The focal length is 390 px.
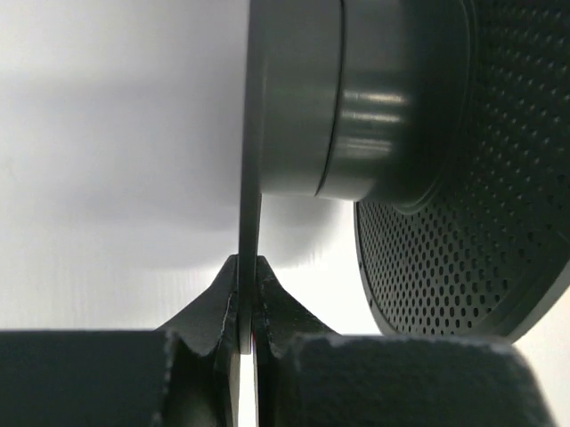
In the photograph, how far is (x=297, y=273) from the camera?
264mm

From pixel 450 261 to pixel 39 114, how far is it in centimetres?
24.1

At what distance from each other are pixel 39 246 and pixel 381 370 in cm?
24.9

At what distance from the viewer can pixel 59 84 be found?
231 millimetres

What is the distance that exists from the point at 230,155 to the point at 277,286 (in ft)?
0.535

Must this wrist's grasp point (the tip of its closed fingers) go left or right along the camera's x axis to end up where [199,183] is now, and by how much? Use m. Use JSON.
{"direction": "left", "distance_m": 0.043}

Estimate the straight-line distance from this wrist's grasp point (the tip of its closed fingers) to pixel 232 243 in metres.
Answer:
0.108

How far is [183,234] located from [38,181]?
0.094 meters

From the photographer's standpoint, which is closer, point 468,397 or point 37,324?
point 468,397

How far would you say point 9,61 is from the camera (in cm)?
22.5

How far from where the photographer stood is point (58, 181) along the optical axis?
0.229m

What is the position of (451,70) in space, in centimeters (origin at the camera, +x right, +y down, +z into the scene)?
(6.0, -5.2, 14.5)

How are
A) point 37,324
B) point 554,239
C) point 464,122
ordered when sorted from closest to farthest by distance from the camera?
point 554,239 < point 464,122 < point 37,324

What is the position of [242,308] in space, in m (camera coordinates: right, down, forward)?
(-0.010, 0.023, 0.093)

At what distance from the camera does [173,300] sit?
0.796 feet

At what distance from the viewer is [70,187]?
23.0 cm

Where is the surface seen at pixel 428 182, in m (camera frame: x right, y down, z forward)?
(0.055, -0.012, 0.153)

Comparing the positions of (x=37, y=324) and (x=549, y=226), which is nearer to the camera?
(x=549, y=226)

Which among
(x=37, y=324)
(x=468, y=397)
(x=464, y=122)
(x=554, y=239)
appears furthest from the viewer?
(x=37, y=324)

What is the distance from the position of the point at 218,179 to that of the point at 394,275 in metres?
0.135

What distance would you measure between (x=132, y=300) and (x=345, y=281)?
0.468 feet

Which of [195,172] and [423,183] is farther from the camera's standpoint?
[195,172]

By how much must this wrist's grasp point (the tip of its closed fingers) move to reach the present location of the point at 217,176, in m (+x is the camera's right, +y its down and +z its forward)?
(-0.031, -0.044, 0.105)

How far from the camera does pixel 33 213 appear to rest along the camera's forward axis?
8.81 inches

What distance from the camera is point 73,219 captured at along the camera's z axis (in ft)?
0.754

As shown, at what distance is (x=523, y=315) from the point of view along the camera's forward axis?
0.332ft

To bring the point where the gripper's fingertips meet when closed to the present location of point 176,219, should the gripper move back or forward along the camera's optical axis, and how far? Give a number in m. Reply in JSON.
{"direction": "forward", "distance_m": 0.097}
